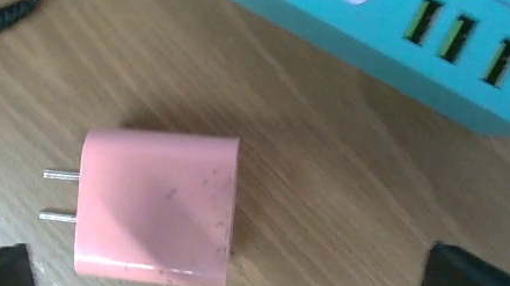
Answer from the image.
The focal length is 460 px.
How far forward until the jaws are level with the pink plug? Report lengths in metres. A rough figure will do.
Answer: 0.03
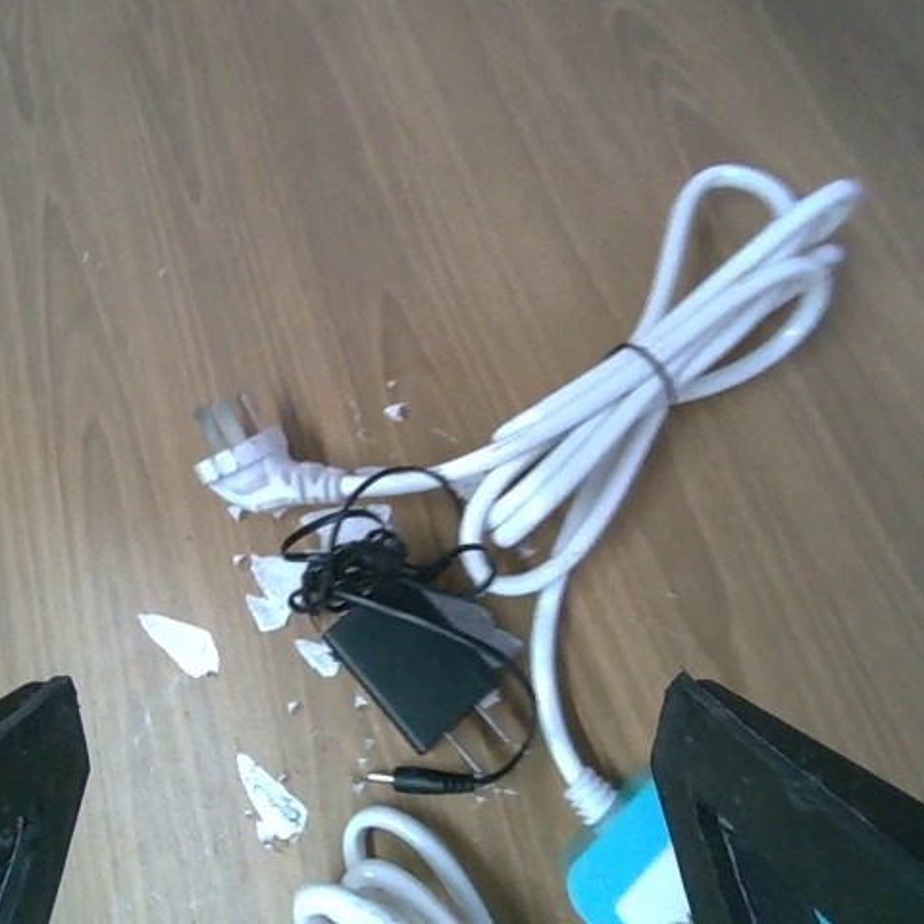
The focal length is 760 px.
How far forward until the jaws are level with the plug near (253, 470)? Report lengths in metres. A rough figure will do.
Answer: 0.17
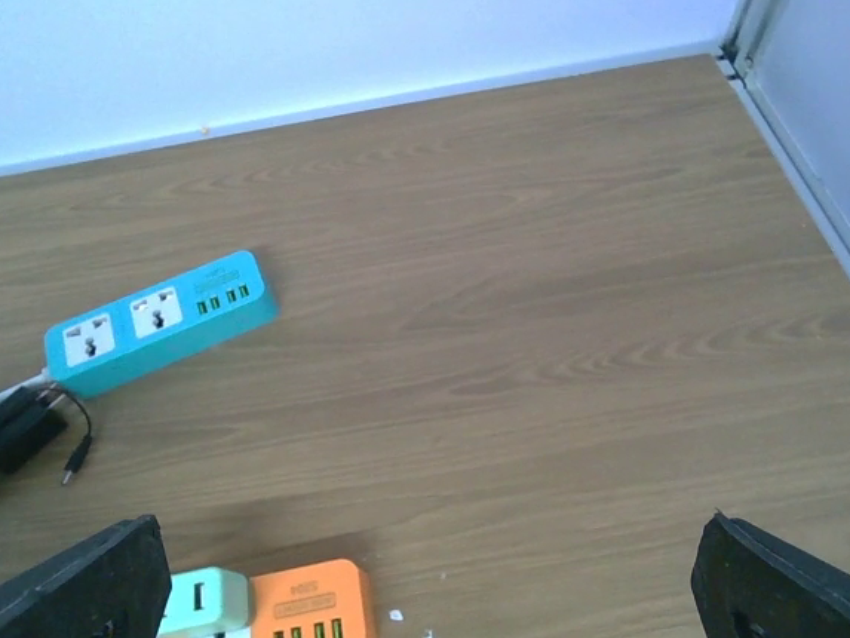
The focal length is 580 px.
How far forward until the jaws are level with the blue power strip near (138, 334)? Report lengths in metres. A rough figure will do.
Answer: 0.30
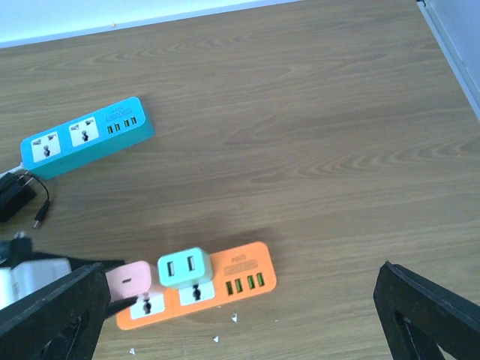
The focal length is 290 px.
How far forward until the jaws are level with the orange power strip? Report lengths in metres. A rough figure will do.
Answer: 0.14
